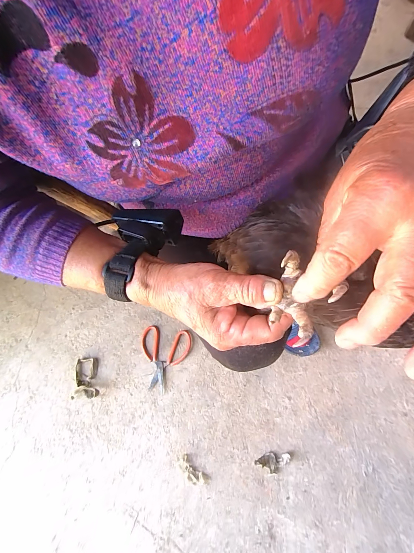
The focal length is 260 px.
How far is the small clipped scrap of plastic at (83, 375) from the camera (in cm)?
69.2
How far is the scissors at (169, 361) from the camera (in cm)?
70.3
